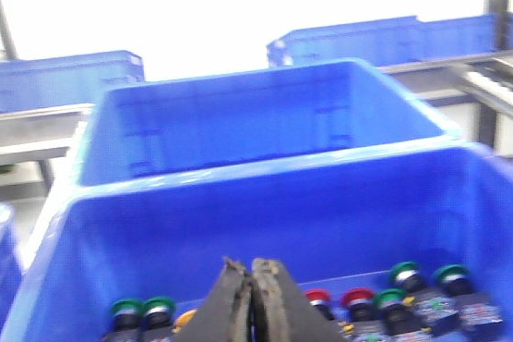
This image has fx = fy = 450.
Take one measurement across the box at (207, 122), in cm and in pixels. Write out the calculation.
Physical size ≈ 42.5 cm
Opposite edges: (81, 139), (413, 96)
Apparent size = √((413 - 81)² + (139 - 96)²) = 335 px
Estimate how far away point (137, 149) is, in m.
0.757
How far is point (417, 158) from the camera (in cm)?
46.6
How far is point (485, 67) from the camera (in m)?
1.169
